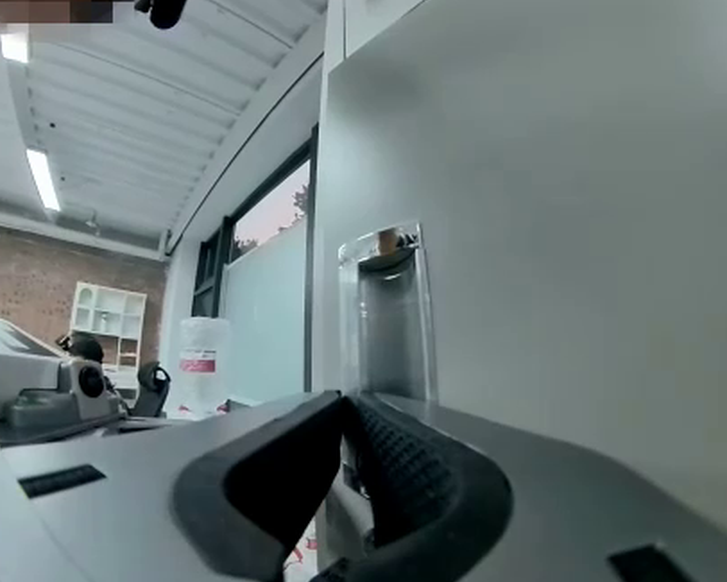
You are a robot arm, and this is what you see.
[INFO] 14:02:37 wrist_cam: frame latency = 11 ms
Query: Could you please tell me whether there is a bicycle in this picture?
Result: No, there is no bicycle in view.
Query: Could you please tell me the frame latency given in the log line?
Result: 11 ms
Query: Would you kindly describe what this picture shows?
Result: A gripper with dark, textured fingers is close to a recessed metal handle on a plain grey surface, with a window, a shelf unit and a brick wall in the room behind.
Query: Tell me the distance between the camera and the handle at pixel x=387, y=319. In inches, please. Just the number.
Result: 4.5
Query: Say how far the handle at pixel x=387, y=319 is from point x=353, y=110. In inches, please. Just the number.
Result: 4.8
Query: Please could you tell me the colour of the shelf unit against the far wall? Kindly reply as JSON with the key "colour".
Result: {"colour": "white"}
